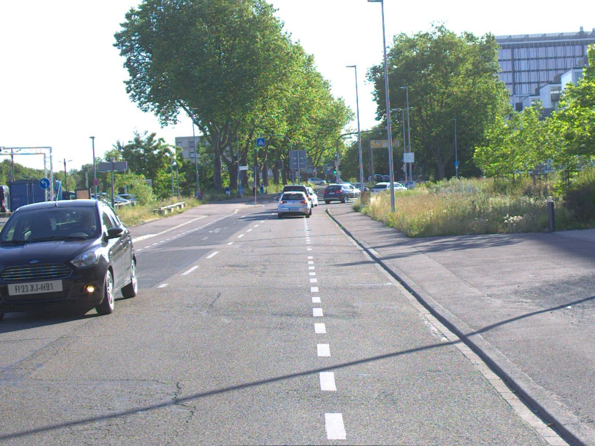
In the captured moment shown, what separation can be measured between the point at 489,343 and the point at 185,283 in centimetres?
867

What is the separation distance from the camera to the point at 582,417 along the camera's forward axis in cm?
856

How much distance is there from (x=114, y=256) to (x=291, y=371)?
7000mm

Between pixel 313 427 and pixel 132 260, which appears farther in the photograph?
pixel 132 260

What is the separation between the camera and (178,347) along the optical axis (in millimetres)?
12140

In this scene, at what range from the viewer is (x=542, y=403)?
30.6ft

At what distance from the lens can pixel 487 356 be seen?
11.7m

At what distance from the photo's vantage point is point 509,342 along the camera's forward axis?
12166 millimetres

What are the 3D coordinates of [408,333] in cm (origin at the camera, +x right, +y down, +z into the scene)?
(115, 114, 1319)

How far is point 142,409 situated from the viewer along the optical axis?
883 centimetres

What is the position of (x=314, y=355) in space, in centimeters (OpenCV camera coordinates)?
(15, 119, 1152)

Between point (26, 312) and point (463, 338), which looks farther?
point (26, 312)

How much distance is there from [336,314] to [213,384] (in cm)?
548

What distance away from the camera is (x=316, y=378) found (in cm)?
1019

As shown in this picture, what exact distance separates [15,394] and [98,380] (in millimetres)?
913

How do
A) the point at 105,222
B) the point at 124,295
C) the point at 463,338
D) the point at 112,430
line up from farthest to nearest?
the point at 105,222
the point at 124,295
the point at 463,338
the point at 112,430

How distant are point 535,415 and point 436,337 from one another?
4159 mm

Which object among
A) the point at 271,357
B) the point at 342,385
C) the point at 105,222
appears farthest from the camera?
the point at 105,222

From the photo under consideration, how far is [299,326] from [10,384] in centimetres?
445

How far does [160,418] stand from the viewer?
8464 millimetres

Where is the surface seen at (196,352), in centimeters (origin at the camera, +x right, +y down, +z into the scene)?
(-93, 118, 1178)

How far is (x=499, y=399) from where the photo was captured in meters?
9.45

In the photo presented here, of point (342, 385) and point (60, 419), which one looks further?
point (342, 385)
